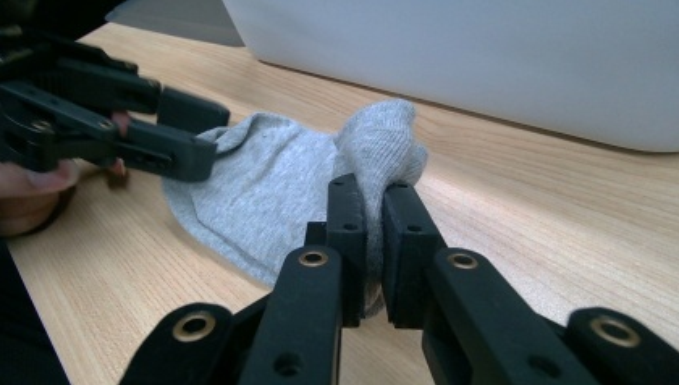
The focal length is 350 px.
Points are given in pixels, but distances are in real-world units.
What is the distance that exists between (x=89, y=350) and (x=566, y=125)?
233 mm

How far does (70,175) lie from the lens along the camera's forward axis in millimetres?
176

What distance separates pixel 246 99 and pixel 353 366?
0.636 ft

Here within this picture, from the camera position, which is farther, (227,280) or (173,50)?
(173,50)

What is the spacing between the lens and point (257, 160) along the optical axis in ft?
0.629

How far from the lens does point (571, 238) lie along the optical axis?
0.135 metres

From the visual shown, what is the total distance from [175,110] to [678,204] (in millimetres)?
241

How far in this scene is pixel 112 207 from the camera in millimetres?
209

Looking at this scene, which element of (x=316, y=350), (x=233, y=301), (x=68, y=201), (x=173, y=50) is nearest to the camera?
(x=316, y=350)

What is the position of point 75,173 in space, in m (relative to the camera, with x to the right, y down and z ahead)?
(-0.137, -0.010, 0.180)

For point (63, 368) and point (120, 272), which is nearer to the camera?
point (63, 368)

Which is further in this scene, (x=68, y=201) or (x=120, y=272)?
(x=68, y=201)

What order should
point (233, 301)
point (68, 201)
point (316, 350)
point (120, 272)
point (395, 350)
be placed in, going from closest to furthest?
point (316, 350) < point (395, 350) < point (233, 301) < point (120, 272) < point (68, 201)

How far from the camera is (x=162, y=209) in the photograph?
0.650ft

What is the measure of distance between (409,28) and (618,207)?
11.8 cm

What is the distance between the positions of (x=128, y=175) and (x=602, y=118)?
259 mm

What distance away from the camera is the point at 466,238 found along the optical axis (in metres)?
0.145

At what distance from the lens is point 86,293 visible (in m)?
0.172

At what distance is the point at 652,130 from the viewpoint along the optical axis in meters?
0.137

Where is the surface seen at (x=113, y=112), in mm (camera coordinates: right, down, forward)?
(-130, -46, 201)

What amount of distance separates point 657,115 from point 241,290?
17.9 centimetres

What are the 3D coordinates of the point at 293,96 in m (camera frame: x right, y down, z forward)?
(-0.031, -0.066, 0.239)

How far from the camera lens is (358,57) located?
8.07 inches
